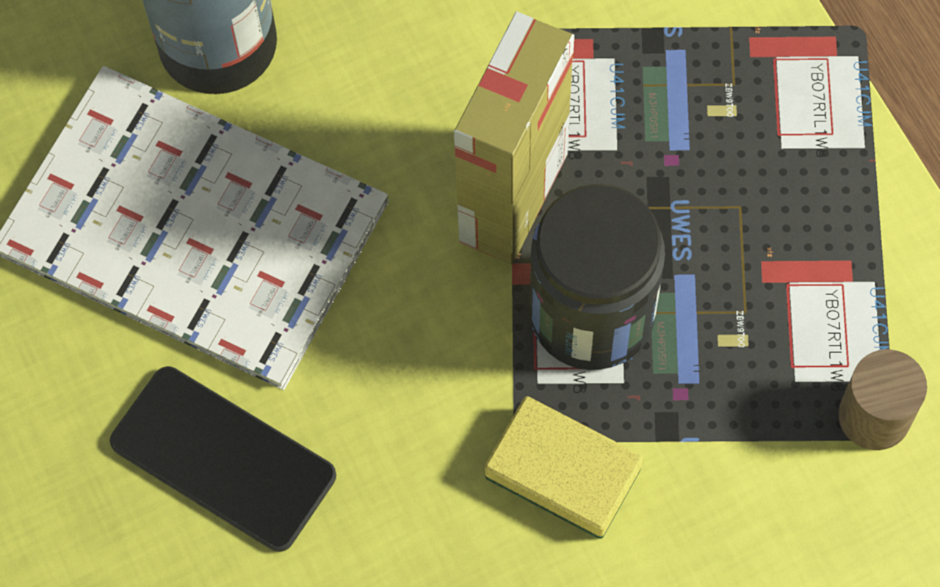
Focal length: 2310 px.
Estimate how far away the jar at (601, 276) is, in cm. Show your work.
Physical size ≈ 8.5 cm
Endpoints: (530, 274), (660, 279)
Apparent size = √((660 − 530)² + (279 − 274)²) = 130 px
Depth = focal length × physical size / apparent size = 2310 × 8.5 / 130 = 151.0 cm
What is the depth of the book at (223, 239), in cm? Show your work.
Physical size ≈ 23.5 cm
Endpoints: (47, 155), (337, 293)
Apparent size = √((337 − 47)² + (293 − 155)²) = 321 px
Depth = focal length × physical size / apparent size = 2310 × 23.5 / 321 = 169.1 cm
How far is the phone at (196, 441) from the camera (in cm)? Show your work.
Physical size ≈ 14.9 cm
Endpoints: (133, 402), (313, 513)
Apparent size = √((313 − 133)² + (513 − 402)²) = 211 px
Depth = focal length × physical size / apparent size = 2310 × 14.9 / 211 = 163.1 cm
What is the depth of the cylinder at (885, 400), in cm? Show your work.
Physical size ≈ 4.9 cm
Endpoints: (849, 383), (916, 416)
Apparent size = √((916 − 849)² + (416 − 383)²) = 75 px
Depth = focal length × physical size / apparent size = 2310 × 4.9 / 75 = 150.9 cm
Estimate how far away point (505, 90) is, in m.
1.476
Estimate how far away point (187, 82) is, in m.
1.675
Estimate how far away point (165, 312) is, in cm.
160.7
